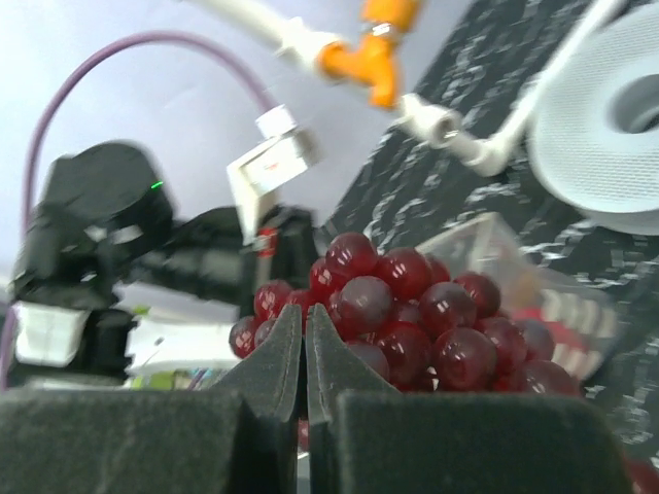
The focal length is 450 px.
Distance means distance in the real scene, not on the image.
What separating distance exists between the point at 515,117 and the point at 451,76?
0.175m

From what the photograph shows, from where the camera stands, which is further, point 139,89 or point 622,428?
point 139,89

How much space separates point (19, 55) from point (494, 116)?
0.613 meters

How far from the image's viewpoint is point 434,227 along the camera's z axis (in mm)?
626

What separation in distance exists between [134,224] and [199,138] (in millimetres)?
472

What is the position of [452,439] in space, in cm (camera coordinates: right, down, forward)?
(0.9, 1.4, 3.2)

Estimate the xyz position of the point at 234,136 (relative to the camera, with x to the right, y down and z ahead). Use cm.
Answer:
(-15.4, -17.8, 71.5)

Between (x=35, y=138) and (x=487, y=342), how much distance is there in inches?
24.62

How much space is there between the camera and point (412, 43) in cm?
72.9

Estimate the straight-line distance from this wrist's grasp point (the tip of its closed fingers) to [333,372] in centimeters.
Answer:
6.3

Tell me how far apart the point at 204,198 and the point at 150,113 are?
0.166 metres

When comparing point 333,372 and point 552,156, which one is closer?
point 333,372

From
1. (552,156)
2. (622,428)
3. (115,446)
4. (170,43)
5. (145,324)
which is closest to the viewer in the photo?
(115,446)

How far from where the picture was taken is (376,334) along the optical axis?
6.05 inches

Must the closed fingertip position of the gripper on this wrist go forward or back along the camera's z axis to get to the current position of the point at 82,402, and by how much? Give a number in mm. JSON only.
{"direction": "back", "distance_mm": 116}

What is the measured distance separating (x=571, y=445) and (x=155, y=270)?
0.318 meters

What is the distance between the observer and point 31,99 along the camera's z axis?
0.573 metres

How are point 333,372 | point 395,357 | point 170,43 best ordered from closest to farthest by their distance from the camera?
point 333,372
point 395,357
point 170,43

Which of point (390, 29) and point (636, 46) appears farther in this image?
point (636, 46)

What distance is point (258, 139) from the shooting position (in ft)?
2.404

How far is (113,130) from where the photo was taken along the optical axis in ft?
2.107

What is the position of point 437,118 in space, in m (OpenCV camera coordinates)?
(0.107, -0.128, 0.450)

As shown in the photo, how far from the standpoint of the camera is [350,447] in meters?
0.031

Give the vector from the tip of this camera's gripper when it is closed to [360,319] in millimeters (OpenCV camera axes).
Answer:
(19, 4, 2)

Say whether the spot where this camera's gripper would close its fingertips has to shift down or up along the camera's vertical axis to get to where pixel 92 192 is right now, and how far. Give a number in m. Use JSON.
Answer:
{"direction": "up", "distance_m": 0.052}

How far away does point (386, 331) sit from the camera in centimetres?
15.3

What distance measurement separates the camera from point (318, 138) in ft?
2.535
